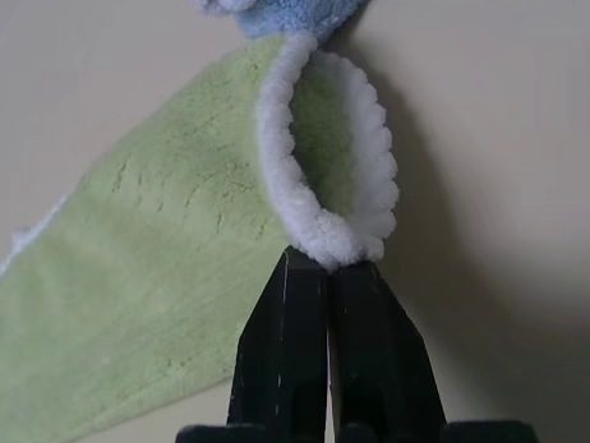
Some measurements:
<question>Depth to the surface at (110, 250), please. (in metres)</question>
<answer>0.208 metres</answer>
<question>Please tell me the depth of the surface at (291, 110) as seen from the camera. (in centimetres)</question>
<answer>14.6 centimetres</answer>
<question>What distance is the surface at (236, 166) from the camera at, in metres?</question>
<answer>0.166 metres</answer>
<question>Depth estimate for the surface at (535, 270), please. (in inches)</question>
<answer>4.4 inches</answer>
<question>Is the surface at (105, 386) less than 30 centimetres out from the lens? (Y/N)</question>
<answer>Y</answer>
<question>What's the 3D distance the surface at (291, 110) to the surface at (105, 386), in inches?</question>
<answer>5.2 inches</answer>
